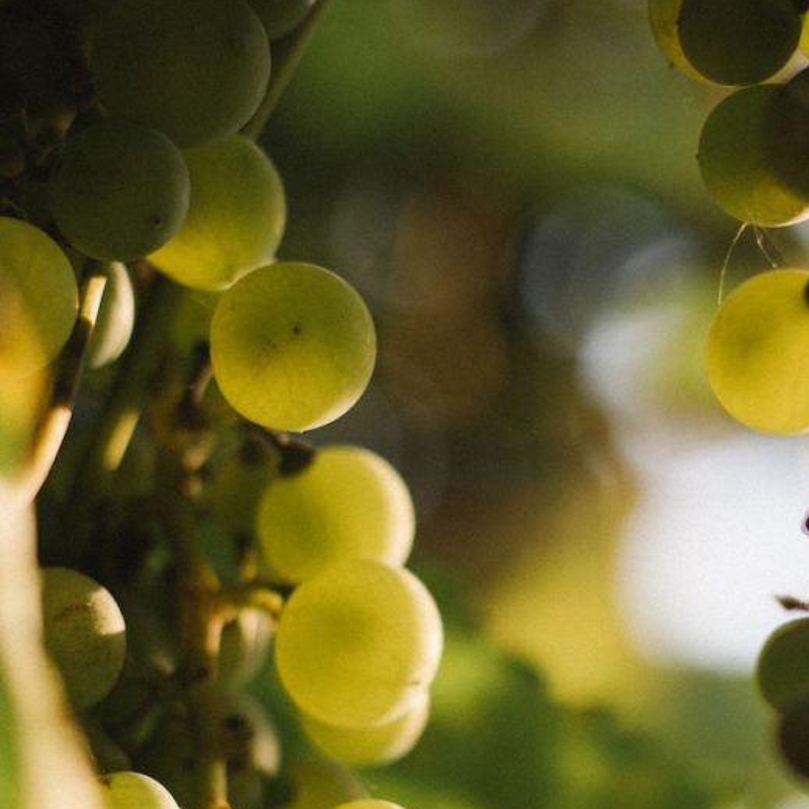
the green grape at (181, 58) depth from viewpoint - 23.1 centimetres.
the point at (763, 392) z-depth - 23.5 centimetres.
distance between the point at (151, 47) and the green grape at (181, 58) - 0.3 centimetres.
